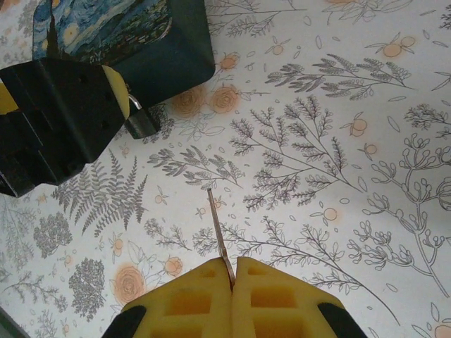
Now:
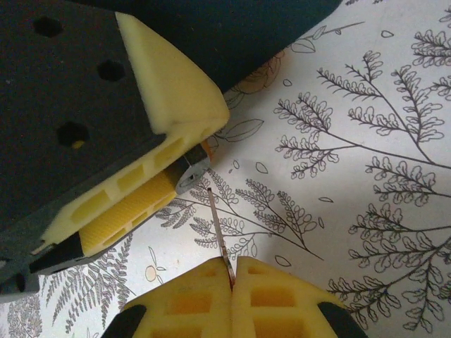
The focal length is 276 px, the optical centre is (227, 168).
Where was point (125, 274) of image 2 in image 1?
[140, 200]
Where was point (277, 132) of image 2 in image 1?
[230, 134]
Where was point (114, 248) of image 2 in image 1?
[133, 186]
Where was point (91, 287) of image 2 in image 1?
[115, 210]
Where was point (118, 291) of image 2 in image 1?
[136, 210]
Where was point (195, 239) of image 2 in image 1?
[186, 181]
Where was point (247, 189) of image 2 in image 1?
[214, 159]
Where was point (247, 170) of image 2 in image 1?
[215, 150]
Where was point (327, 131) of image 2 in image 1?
[250, 137]
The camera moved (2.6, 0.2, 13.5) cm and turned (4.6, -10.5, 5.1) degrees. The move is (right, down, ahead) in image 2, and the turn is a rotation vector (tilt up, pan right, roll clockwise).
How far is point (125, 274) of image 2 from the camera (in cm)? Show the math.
In image 1: (140, 200)
Lens distortion: small
Without the rotation = (140, 200) rotated by (-4.6, 10.5, -5.1) degrees = (196, 226)
Shift in x = 196 - 125 = 71 px
Pixels from centre = 196 - 227 = -31 px
Depth = (focal length * move right - pixels from centre * move ahead) / shift = (276 * 2.6 - (-31) * 13.5) / 71 = (717.6 - (-418.5)) / 71 = 1136.1 / 71 = 16.0 cm
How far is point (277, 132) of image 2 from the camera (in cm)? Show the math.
In image 1: (230, 134)
Lens distortion: small
Without the rotation = (230, 134) rotated by (-4.6, 10.5, -5.1) degrees = (279, 154)
Shift in y = 154 - 132 = 22 px
Pixels from centre = 154 - 168 = -14 px
Depth = (focal length * move down - pixels from centre * move ahead) / shift = (276 * 0.2 - (-14) * 13.5) / 22 = (55.2 - (-189)) / 22 = 244.2 / 22 = 11.1 cm
